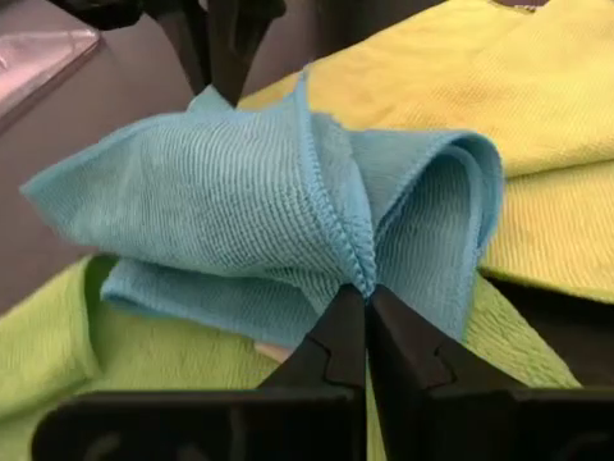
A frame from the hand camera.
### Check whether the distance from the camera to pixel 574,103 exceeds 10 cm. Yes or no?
Yes

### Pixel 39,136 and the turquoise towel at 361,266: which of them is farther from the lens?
Pixel 39,136

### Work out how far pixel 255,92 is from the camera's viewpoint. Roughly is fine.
29 cm

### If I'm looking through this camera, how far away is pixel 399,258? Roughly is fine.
14 cm

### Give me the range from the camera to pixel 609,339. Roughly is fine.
14 cm

